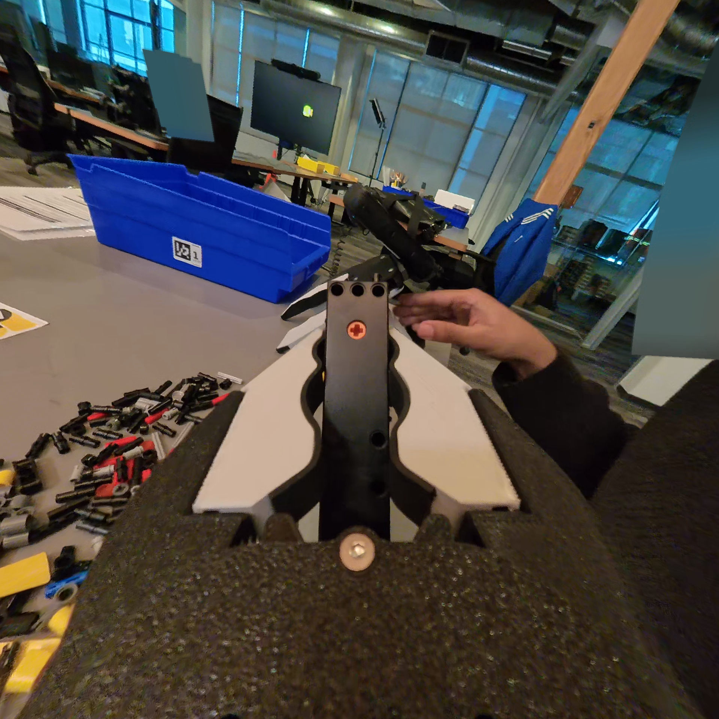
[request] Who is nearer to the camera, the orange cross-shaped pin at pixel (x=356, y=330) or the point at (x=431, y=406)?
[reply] the point at (x=431, y=406)
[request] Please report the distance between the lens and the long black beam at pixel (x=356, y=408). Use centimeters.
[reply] 11 cm
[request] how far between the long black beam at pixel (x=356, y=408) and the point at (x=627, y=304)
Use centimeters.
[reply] 399 cm
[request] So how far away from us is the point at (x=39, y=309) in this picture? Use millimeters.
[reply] 276 mm
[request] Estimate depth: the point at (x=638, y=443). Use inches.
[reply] 9 in
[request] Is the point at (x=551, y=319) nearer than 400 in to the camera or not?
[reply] yes
